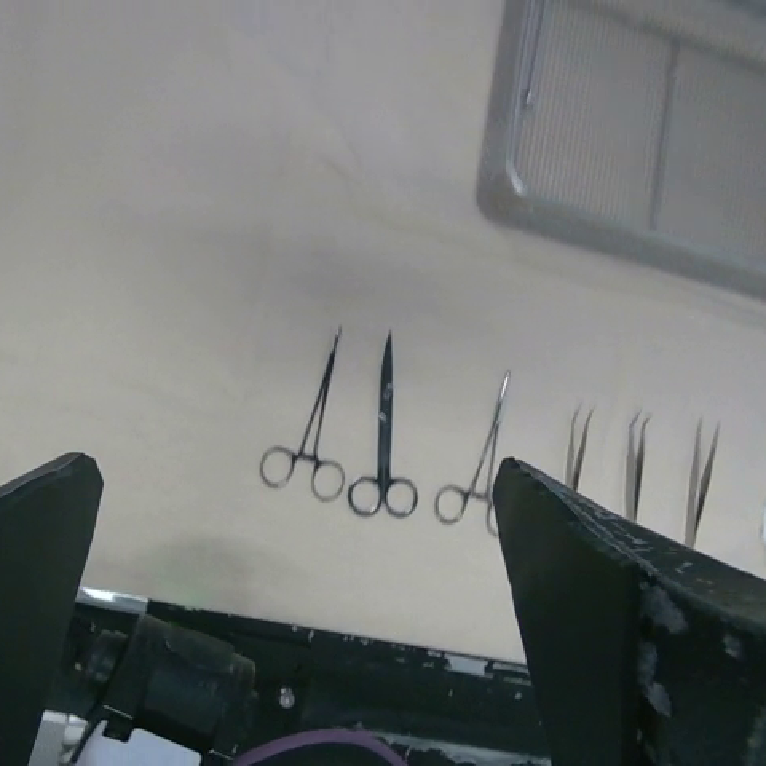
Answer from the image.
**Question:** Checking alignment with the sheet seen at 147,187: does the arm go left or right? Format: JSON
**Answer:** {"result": "left"}

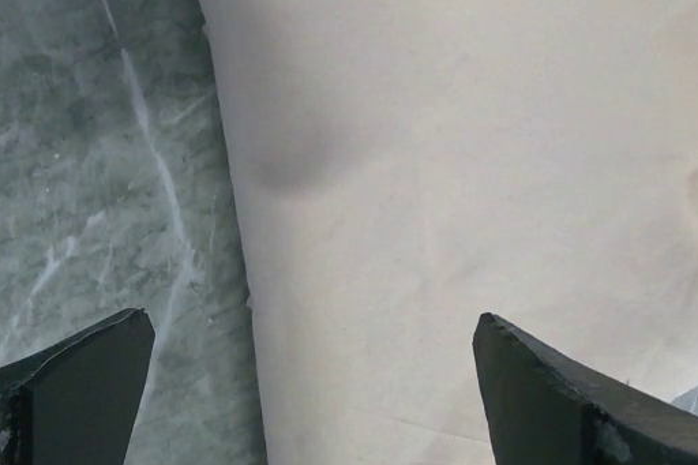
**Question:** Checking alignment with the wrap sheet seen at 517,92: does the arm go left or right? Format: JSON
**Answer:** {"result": "right"}

